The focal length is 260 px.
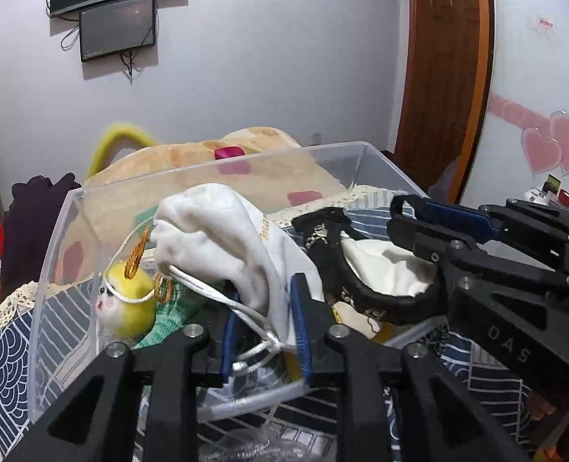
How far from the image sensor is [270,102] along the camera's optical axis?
1448 millimetres

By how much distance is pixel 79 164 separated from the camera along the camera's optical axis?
3.490ft

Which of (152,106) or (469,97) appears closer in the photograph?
(152,106)

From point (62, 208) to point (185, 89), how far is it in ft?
4.334

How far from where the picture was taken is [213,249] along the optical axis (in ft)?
0.324

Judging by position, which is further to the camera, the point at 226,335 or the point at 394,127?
the point at 394,127

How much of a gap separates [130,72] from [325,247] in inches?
54.36

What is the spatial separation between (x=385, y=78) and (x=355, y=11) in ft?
2.079

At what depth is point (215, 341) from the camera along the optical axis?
0.255 feet

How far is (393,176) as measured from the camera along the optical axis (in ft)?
0.622

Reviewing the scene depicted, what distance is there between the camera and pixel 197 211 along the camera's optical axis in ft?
0.320

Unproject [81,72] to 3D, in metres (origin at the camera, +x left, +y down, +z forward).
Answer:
(0.997, -0.781, 0.800)

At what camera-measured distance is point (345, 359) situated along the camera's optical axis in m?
0.069

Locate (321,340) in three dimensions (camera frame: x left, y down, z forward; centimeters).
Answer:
(-1.3, 3.6, 7.9)

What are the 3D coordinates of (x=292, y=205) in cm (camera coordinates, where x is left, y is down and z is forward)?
(-0.8, -2.3, 24.1)

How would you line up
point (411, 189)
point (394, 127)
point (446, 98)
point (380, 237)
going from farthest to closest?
point (394, 127) > point (446, 98) > point (380, 237) > point (411, 189)

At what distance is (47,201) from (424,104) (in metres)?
2.315

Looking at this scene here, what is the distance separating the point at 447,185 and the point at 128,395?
178.3 cm

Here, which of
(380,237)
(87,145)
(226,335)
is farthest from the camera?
(87,145)

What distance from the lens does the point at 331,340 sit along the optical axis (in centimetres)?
7.6

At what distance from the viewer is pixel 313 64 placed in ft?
4.625

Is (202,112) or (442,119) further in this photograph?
(442,119)

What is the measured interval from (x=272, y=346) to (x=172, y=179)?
0.136 metres
